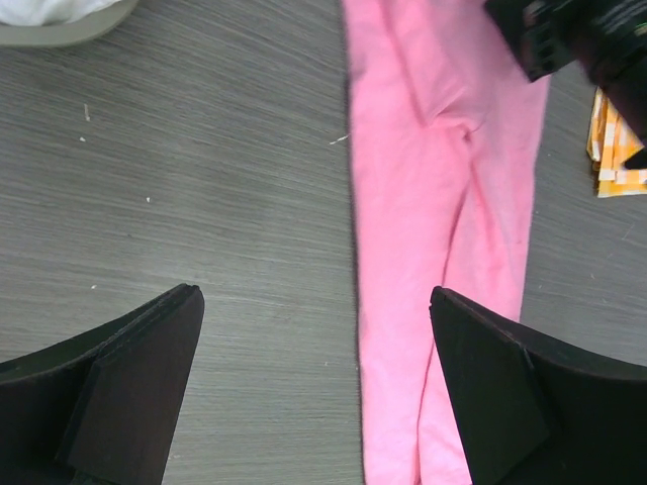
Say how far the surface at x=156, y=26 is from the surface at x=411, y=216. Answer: 25.5 centimetres.
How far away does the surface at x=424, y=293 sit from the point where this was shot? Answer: 39.3 centimetres.
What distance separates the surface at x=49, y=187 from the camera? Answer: 25.8 centimetres.
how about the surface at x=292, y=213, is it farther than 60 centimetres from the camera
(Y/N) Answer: N.
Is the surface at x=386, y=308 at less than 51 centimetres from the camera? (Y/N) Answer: Y.
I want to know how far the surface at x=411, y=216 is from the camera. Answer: 37.5 centimetres.
